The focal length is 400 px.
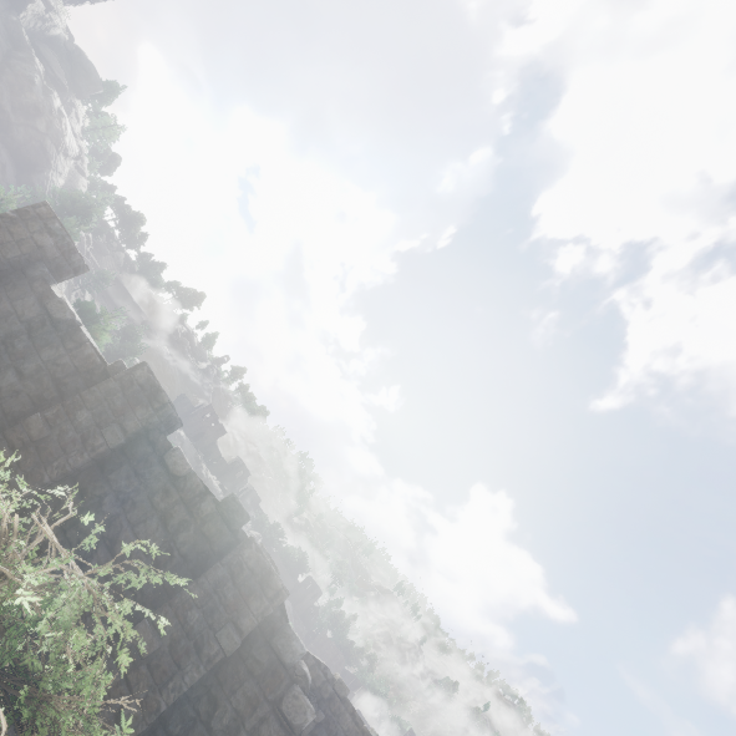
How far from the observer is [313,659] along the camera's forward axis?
1503cm

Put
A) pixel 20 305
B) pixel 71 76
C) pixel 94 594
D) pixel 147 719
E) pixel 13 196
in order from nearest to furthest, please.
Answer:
1. pixel 94 594
2. pixel 147 719
3. pixel 20 305
4. pixel 13 196
5. pixel 71 76

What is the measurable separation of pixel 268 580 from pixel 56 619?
18.8 feet

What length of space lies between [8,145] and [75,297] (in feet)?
126

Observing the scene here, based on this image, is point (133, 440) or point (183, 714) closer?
point (183, 714)

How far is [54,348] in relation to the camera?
27.3ft

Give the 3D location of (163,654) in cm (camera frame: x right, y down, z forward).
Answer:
(-338, 470, 642)

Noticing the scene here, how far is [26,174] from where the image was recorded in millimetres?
47603

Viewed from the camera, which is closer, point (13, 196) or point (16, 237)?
point (16, 237)

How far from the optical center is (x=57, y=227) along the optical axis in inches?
360

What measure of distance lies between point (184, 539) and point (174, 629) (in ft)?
4.80

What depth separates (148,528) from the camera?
7.42 meters

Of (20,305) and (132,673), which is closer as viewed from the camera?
(132,673)

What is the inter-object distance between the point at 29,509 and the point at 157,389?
2.98 metres

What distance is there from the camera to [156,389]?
813cm

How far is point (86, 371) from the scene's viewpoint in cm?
830

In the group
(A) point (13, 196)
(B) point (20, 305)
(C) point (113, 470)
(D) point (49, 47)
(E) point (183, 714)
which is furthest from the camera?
(D) point (49, 47)

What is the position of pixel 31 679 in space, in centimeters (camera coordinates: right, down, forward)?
(-154, 142, 177)

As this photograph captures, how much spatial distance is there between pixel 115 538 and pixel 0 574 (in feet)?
19.9

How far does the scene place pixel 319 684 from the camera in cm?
1477

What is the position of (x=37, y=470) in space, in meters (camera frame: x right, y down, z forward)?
(-5.97, 1.84, 7.00)

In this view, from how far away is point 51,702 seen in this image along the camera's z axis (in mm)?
1793

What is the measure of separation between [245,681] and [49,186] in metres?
65.7
